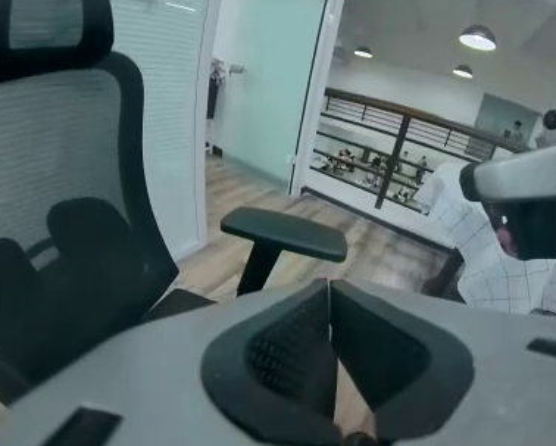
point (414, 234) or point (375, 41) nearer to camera Of point (414, 234) and point (375, 41), the camera is closer to point (414, 234).
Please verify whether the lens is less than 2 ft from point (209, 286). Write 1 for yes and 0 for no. 0
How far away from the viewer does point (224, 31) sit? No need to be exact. Measured from the camera, point (224, 31) is 6 ft away.
